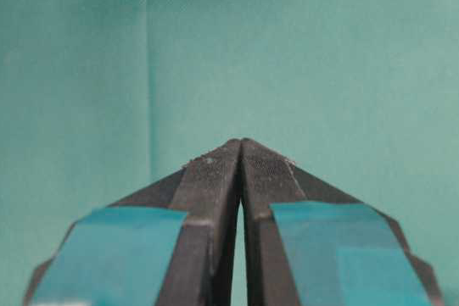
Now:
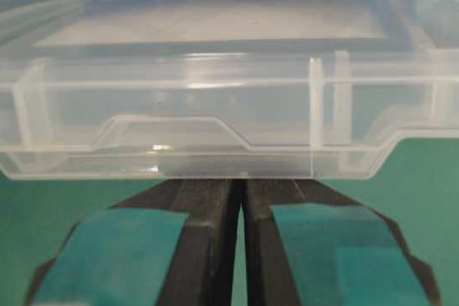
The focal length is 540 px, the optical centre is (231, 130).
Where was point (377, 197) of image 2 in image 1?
[314, 76]
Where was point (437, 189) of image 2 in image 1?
[373, 70]
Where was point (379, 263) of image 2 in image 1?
on the gripper
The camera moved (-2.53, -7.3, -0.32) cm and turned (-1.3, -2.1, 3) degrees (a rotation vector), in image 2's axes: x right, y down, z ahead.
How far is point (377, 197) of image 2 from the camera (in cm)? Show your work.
Match in image 1: (314, 76)
Lens distortion: small
Corrected for the turn = (314, 76) rotated by (1.3, 2.1, -3) degrees = (331, 58)
Parallax in y = 58 - 197 = -139 px
Pixels from centre = 58 - 130 = -72 px
Depth = (focal length * move down - pixels from centre * move ahead) / parallax = (540 * (-7.3) - (-72) * (-0.32)) / (-139) = (-3942 - 23.04) / (-139) = -3965.04 / (-139) = 28.5 cm
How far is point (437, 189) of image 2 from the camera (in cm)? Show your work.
Match in image 1: (373, 70)
Lens distortion: small
Corrected for the turn = (373, 70) rotated by (1.3, 2.1, -3) degrees = (391, 49)
Parallax in y = 49 - 189 = -140 px
Pixels from centre = 49 - 130 = -81 px
Depth = (focal length * move down - pixels from centre * move ahead) / parallax = (540 * (-7.3) - (-81) * (-0.32)) / (-140) = (-3942 - 25.92) / (-140) = -3967.92 / (-140) = 28.3 cm
